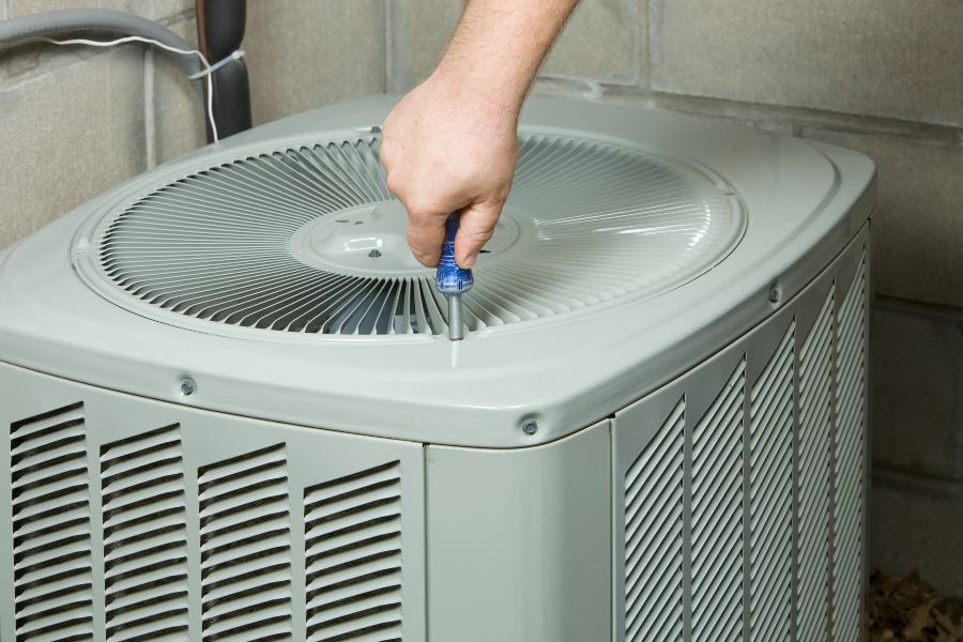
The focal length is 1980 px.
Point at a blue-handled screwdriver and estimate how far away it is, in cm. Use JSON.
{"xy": [453, 280], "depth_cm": 146.1}
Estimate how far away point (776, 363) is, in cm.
157.3
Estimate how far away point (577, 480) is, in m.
1.385
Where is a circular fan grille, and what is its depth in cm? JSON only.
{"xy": [363, 257], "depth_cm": 163.2}
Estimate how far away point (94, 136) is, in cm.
190.1
